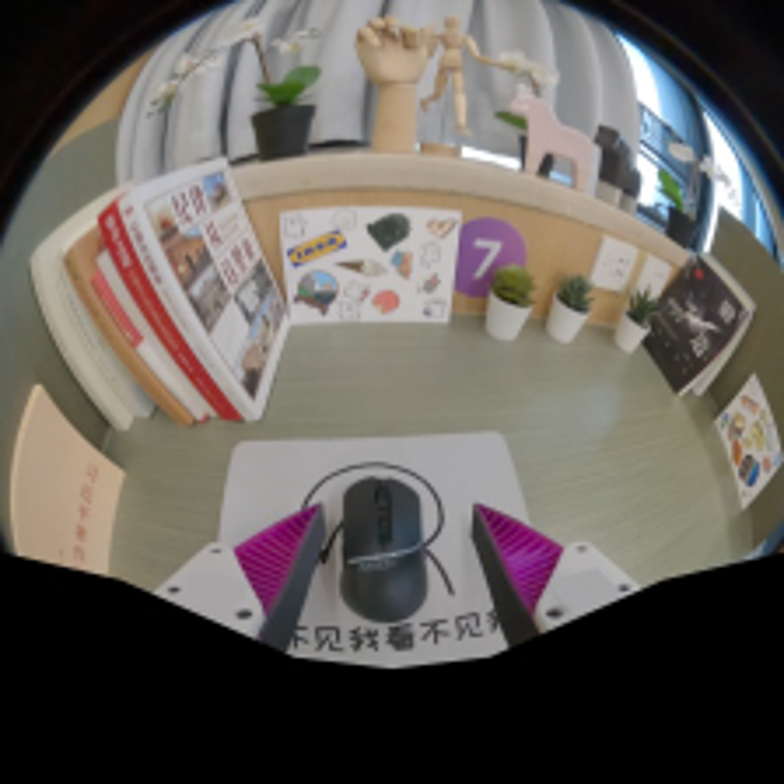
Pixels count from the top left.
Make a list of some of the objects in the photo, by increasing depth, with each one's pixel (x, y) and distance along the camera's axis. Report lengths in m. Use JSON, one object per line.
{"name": "book", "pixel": [183, 246], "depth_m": 0.175}
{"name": "black computer mouse", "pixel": [383, 540], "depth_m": 0.180}
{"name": "gray mouse pad", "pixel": [267, 481], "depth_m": 0.240}
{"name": "purple round sign", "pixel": [488, 243], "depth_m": 0.335}
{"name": "white sticker sheet", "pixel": [341, 264], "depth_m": 0.337}
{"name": "small white potted plant", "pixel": [509, 299], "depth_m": 0.352}
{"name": "small white potted plant", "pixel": [568, 309], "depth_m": 0.353}
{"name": "small white potted plant", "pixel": [642, 309], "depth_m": 0.353}

